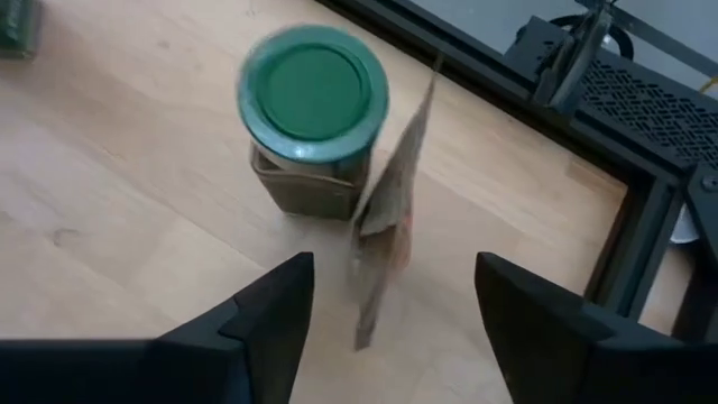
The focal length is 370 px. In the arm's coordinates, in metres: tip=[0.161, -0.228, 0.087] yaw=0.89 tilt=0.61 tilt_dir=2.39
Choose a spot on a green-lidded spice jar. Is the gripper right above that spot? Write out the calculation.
Green-lidded spice jar: at (312, 88)
Where the gripper would land: (371, 280)
Offset right in the picture: about -0.025 m
Offset up in the picture: about 0.050 m
Picture right, in the arm's axes = (cos(yaw), sin(yaw)) = (cos(0.89), sin(0.89)) = (0.629, 0.777)
Picture up, in the arm's axes = (-sin(yaw), cos(yaw)) = (-0.777, 0.629)
Move = offset right * picture right + offset up * picture up = -0.025 * (0.629, 0.777) + 0.050 * (-0.777, 0.629) = (-0.055, 0.012) m
New position = tip + move = (0.161, -0.228) + (-0.055, 0.012) = (0.106, -0.216) m
Distance to move = sqrt((-0.055)^2 + 0.012^2) = 0.056 m
Lined up (within 0.02 m)? 0.056 >= 0.02, so no
